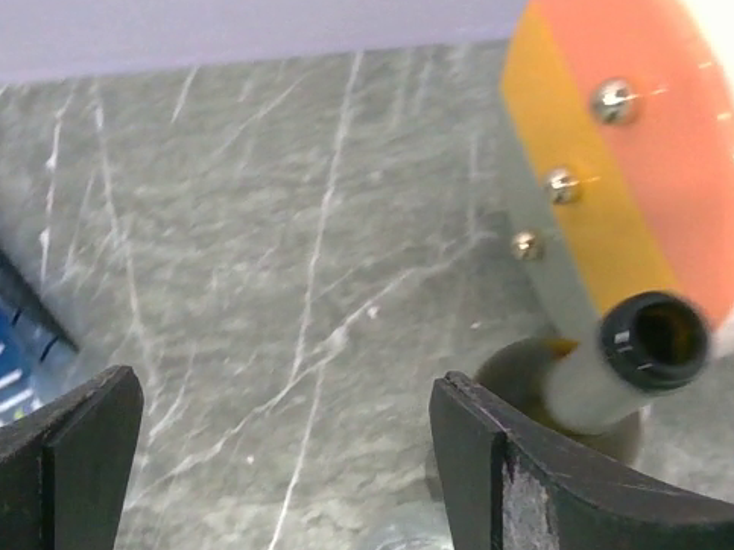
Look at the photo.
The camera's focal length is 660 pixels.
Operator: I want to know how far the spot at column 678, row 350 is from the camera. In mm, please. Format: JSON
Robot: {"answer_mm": 192}
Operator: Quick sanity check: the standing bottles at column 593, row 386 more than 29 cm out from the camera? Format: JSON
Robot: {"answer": false}
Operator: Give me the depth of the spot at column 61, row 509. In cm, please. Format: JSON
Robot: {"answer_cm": 10.0}
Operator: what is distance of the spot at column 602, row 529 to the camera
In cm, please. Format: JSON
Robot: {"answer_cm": 6.4}
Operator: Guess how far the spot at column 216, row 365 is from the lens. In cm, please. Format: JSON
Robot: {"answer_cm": 48.2}
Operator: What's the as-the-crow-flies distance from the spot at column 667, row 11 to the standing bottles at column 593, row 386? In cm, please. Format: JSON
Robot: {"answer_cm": 17.9}
